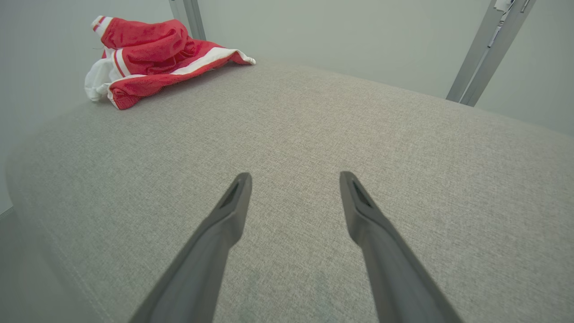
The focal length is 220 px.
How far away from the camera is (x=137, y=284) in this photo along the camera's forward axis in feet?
0.579

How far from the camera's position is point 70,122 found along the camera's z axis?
0.336 metres

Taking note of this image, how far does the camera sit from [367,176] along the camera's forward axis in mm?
222

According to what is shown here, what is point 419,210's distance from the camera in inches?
7.60

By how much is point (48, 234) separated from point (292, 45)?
77.4 centimetres

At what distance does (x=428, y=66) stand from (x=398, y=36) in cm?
11.3

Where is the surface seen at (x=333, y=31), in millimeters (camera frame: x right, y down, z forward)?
(143, -392, 664)

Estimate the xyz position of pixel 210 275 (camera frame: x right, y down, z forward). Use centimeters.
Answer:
(-2.3, 3.4, 6.5)

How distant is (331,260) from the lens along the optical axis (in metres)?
0.169

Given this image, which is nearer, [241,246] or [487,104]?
[241,246]

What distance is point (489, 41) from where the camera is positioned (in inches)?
19.35

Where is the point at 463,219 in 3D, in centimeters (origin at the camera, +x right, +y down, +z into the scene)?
(15.1, 5.0, 18.6)

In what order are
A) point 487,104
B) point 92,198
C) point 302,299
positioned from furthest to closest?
point 487,104 > point 92,198 > point 302,299

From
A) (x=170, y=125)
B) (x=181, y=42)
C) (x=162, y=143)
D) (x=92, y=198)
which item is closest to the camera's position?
(x=92, y=198)

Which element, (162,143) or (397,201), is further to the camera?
(162,143)

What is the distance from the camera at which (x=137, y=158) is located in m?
0.263

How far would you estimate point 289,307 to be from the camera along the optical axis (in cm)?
15.3

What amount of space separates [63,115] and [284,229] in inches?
16.91

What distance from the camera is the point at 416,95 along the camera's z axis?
0.363 meters

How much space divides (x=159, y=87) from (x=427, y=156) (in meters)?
0.388

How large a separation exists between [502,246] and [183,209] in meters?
0.274

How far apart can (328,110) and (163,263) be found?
0.856 ft

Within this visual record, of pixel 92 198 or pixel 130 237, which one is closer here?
pixel 130 237
